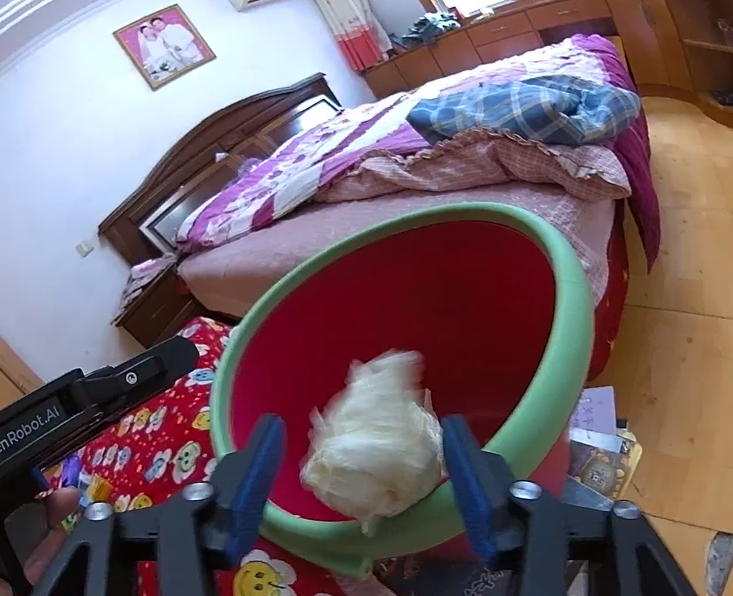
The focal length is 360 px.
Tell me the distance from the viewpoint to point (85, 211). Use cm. The camera is 159.9 centimetres from point (85, 211).
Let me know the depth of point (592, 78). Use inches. Maybe 25.0 inches.
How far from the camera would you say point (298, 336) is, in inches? Roughly 11.8 inches from the viewpoint.
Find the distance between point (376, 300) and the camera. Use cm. About 31.8 centimetres.
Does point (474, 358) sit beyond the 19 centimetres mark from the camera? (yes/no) Yes
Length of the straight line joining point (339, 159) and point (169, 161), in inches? approx 65.0 inches
